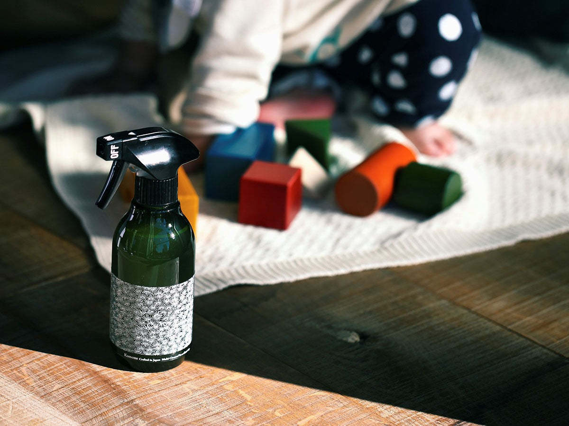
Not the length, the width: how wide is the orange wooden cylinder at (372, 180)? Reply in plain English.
A gripper closing on the orange wooden cylinder at (372, 180) needs an opening of about 1.9 inches.

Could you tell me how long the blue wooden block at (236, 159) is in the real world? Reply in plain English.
Measured along its longest side, the blue wooden block at (236, 159) is about 4.1 inches.

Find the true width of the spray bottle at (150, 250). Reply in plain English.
A grasp on the spray bottle at (150, 250) requires a jaw opening of about 2.5 inches.

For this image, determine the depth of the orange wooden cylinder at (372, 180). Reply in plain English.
Looking through the camera, the orange wooden cylinder at (372, 180) is about 45.9 inches away.

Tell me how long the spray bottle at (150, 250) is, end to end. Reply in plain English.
The true length of the spray bottle at (150, 250), not its pixel size, is 7.7 inches.

